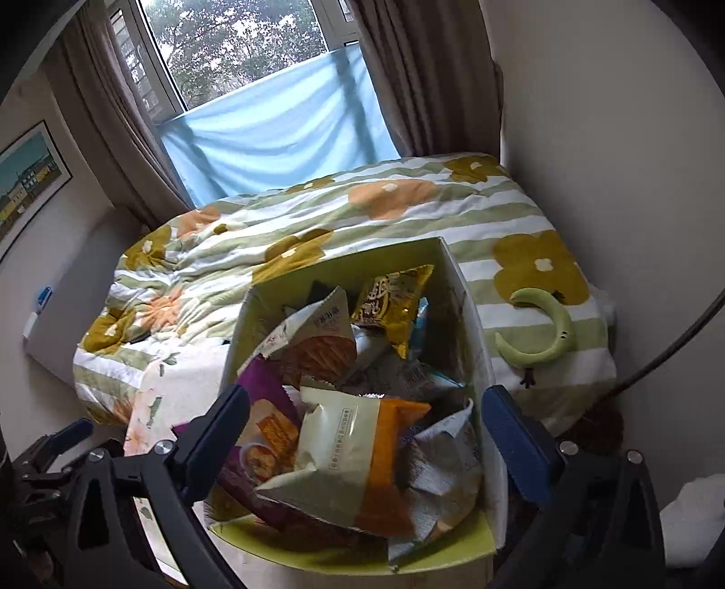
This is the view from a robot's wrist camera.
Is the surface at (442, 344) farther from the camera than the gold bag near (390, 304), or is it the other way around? the surface at (442, 344)
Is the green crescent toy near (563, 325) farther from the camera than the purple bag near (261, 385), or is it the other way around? the green crescent toy
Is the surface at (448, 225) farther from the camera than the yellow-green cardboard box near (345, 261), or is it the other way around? the surface at (448, 225)
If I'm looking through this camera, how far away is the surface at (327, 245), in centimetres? about 83.1 centimetres
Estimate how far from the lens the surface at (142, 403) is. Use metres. about 0.432 metres
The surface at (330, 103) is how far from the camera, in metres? about 1.100 metres
